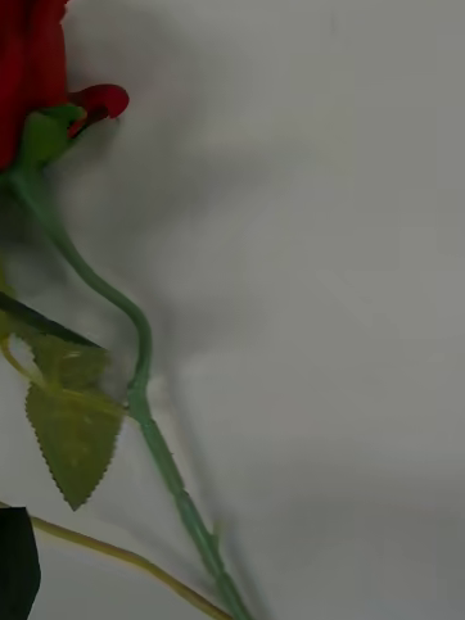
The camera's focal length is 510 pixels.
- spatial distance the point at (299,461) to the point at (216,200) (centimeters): 9.6
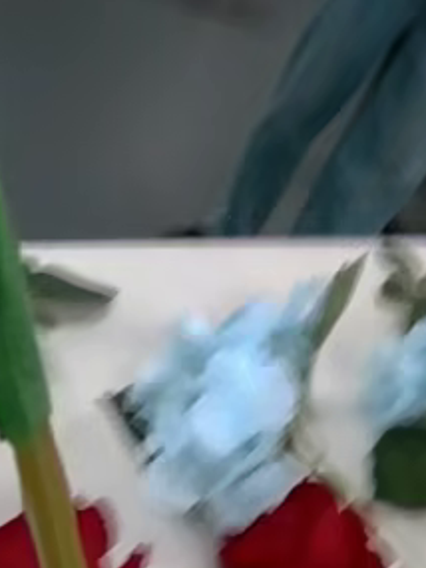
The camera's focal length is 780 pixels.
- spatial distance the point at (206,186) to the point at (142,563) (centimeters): 203.8
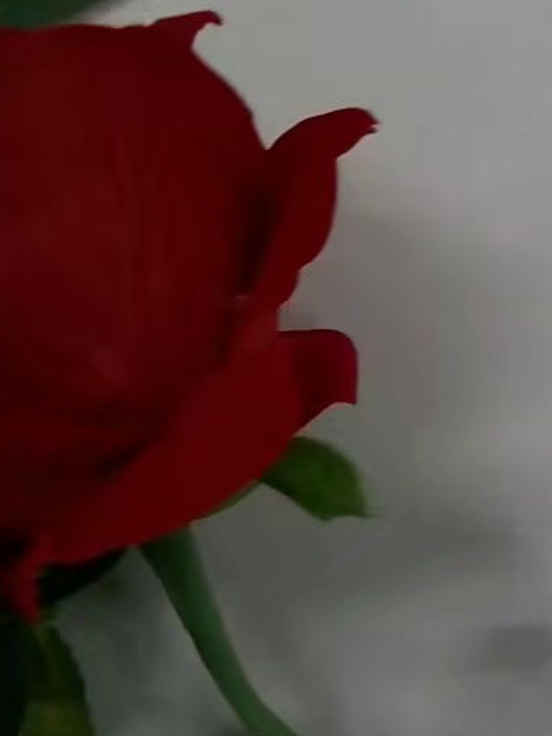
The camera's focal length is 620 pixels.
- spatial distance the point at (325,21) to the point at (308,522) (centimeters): 10.0
